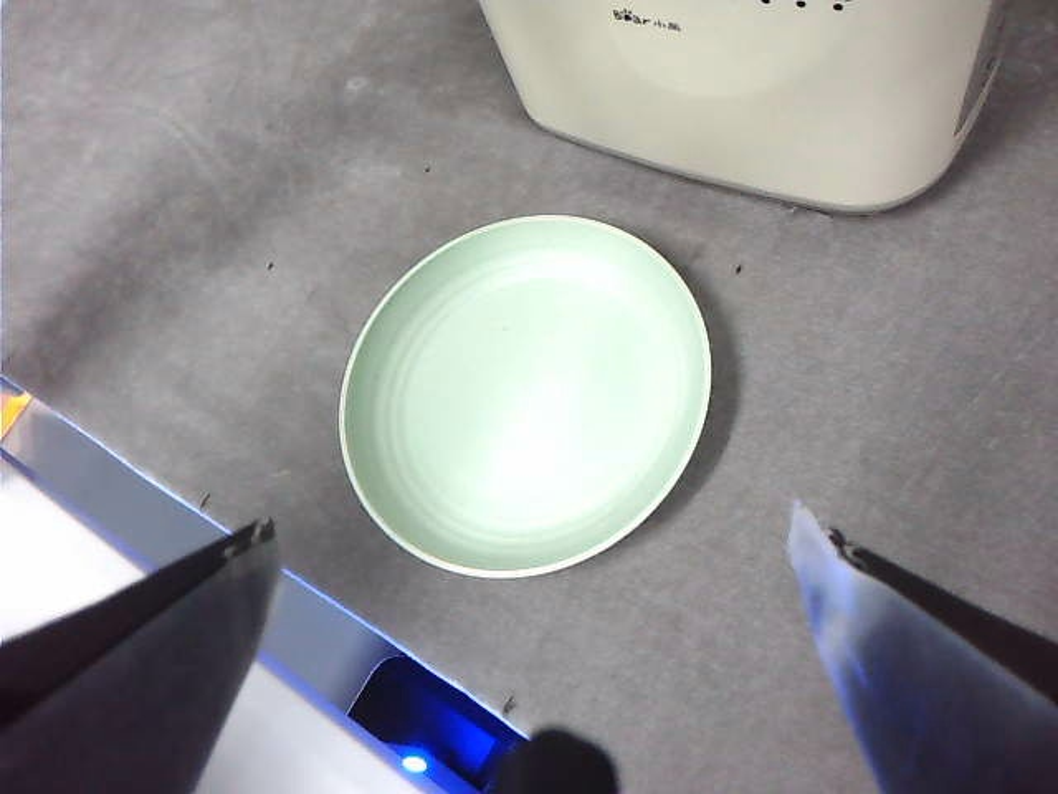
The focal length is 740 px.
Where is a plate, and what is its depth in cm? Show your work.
Location: (526, 396)
Endpoints: (386, 535), (663, 258)
Apparent span = √((663 - 386)² + (535 - 258)²) = 392 px
Real span ≈ 19.7 cm
Depth = focal length · real span / apparent span = 740 · 19.7 / 392 = 37.2 cm
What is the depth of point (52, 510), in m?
0.467
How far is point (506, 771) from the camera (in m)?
0.169
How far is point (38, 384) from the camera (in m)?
0.510
